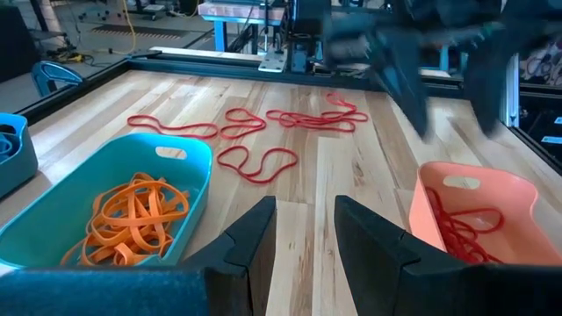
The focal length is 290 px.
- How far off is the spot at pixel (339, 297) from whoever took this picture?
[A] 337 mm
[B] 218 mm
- [B] 218 mm
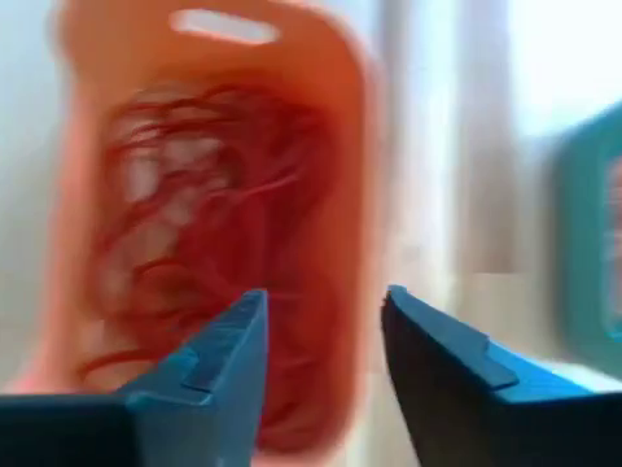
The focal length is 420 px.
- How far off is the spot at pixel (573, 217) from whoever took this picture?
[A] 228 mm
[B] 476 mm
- [A] 228 mm
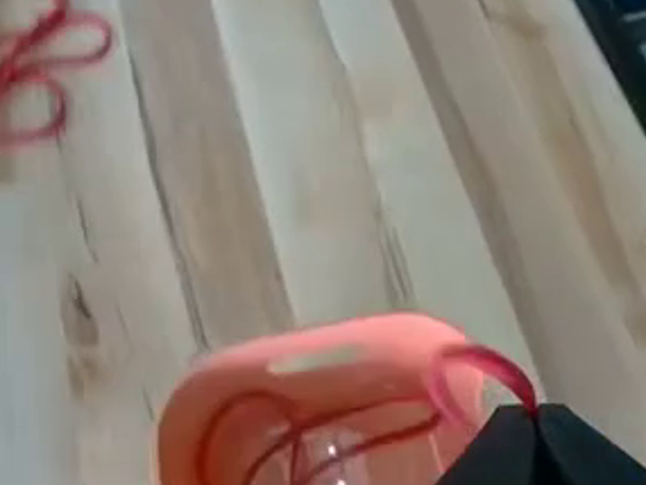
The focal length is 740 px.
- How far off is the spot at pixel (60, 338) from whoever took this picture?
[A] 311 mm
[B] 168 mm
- [A] 311 mm
